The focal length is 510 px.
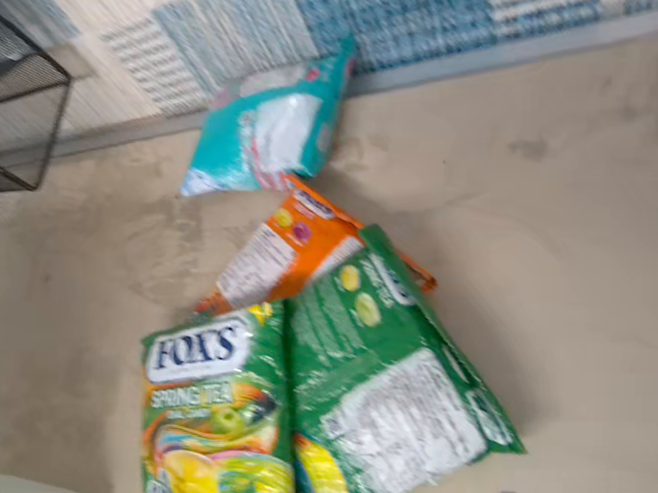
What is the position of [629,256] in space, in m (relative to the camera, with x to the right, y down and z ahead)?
(0.164, 0.005, 0.320)

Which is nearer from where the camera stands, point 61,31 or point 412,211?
point 412,211

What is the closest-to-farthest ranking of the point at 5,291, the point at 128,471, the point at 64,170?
the point at 128,471, the point at 5,291, the point at 64,170

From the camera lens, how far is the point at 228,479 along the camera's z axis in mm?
294

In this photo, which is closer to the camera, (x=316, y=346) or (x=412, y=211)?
(x=316, y=346)

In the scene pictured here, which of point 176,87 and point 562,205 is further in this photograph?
point 176,87

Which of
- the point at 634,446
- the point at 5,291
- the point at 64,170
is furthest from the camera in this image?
the point at 64,170

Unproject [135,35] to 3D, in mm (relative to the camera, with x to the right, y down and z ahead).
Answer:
(-190, -191, 465)

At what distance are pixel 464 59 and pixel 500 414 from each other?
10.61 inches

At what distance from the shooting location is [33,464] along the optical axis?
0.407m

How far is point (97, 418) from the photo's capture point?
1.322 ft

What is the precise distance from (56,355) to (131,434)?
12.6cm

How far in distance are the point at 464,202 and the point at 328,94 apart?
0.436ft

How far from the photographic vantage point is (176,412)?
1.065ft

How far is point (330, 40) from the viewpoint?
453mm

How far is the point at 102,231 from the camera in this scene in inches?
19.53

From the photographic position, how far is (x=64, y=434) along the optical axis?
1.337 ft

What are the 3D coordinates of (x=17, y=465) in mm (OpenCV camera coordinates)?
(-279, 183, 412)

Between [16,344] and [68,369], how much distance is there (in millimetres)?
91

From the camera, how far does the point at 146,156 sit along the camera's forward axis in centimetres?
51.9

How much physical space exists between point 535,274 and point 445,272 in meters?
0.052

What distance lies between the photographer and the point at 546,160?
14.20 inches

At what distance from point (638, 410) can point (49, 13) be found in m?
0.535
